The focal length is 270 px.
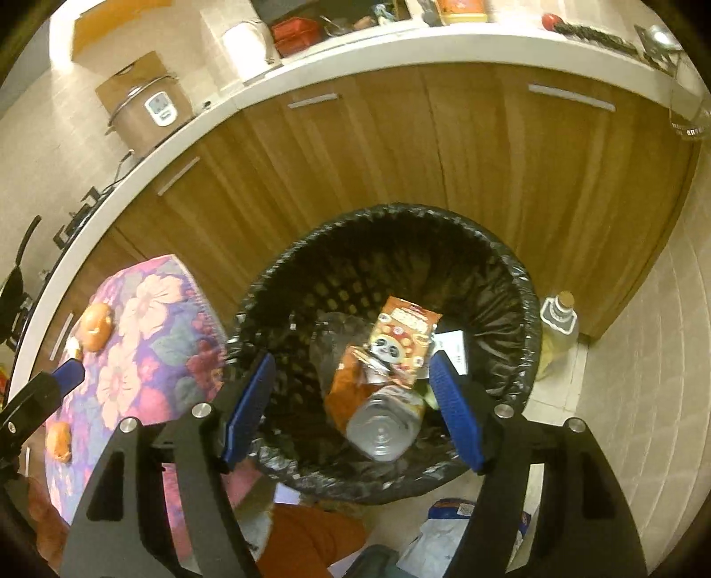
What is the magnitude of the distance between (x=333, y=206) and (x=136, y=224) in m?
0.557

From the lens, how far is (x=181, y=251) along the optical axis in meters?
0.612

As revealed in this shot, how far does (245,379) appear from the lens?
0.299 feet

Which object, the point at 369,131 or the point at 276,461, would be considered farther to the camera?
the point at 369,131

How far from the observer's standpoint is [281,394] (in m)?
0.249

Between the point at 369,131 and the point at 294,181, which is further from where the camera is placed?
the point at 294,181

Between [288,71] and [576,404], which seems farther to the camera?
[576,404]

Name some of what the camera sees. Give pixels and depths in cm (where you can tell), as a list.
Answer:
- black bag (387,222): 28.5 cm
- oil bottle (558,329): 47.2 cm
- clear plastic bottle (382,427)
- orange panda snack wrapper (400,343): 31.7 cm
- flowered cloth (147,338): 20.7 cm
- white slip (453,347): 30.8 cm

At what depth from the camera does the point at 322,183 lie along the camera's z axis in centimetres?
72.6

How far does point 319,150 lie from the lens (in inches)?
24.34

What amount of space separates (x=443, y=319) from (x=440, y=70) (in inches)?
15.31

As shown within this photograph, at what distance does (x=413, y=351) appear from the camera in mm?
308

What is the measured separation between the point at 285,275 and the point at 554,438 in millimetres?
282

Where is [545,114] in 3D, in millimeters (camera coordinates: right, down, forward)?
(295, -271, 280)

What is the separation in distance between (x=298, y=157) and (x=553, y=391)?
1.009 m

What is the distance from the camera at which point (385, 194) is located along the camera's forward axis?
0.642 m

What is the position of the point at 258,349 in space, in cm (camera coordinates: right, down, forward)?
(-9.3, 5.8, 24.8)

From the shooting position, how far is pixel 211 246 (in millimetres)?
686
